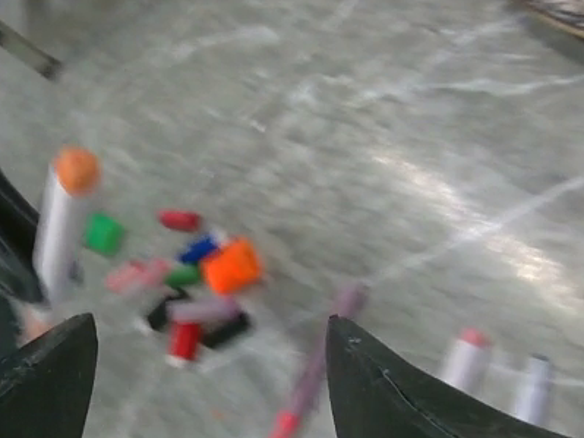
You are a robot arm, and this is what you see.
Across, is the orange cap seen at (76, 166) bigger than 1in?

nope

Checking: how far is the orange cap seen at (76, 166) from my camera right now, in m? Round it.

0.16m

